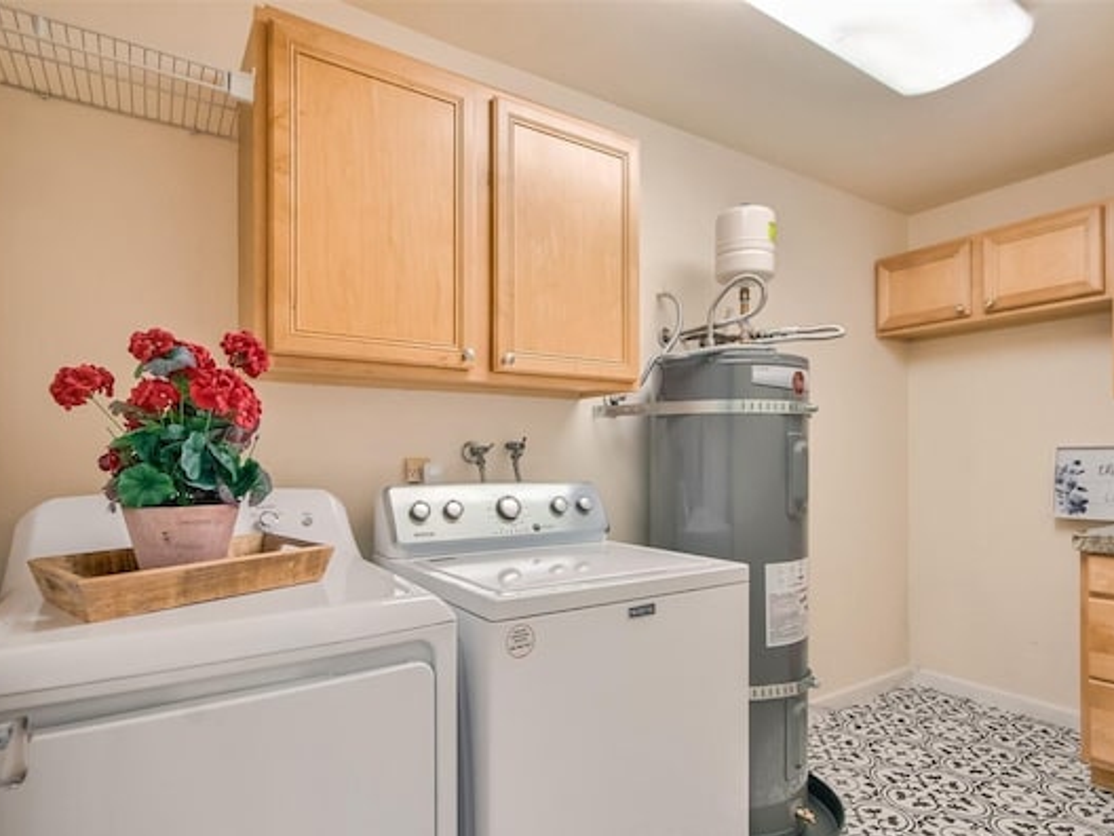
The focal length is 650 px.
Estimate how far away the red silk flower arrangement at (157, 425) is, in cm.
106.8
